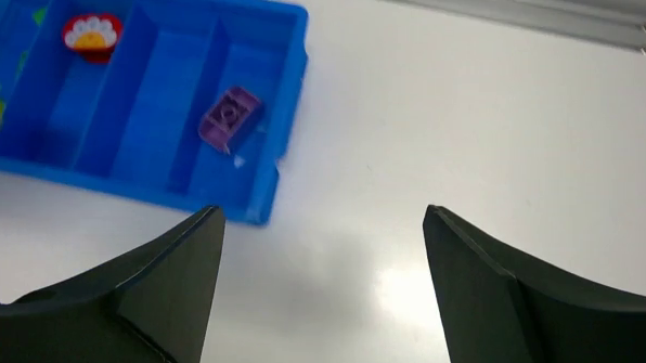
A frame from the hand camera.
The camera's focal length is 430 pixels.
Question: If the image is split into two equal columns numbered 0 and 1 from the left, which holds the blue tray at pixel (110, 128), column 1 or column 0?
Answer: column 0

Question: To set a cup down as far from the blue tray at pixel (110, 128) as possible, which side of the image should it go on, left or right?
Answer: right

